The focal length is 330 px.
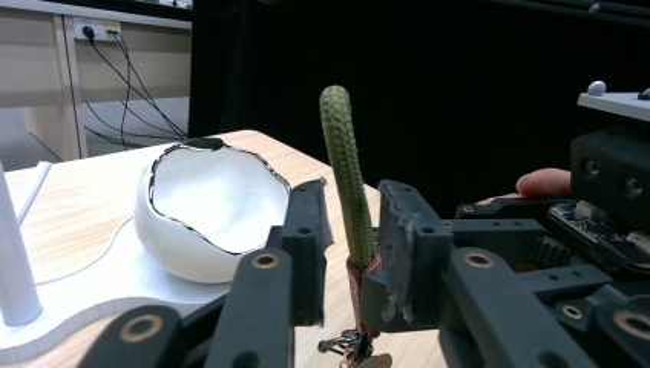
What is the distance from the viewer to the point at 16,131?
5.729 ft

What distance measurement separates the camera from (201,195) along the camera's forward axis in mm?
329

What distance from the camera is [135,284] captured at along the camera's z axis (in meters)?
0.274

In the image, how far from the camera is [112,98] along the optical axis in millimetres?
1528

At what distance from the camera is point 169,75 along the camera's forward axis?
1678mm

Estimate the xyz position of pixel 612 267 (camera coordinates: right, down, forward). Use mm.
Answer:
(109, 32, 125)

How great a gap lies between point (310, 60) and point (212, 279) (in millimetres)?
1063

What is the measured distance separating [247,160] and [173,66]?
161.2 centimetres

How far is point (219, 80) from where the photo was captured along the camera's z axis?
1.358 meters

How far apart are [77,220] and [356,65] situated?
3.046 ft

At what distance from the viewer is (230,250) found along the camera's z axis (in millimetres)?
322

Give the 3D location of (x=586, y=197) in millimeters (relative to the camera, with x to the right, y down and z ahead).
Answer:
(119, 6, 150)

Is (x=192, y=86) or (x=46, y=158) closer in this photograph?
(x=192, y=86)

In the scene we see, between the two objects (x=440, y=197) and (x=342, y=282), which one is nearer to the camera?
(x=342, y=282)

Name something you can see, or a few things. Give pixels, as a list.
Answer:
- rope (342, 154)

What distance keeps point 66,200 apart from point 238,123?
109.2 centimetres

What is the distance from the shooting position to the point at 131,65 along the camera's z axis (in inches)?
59.54
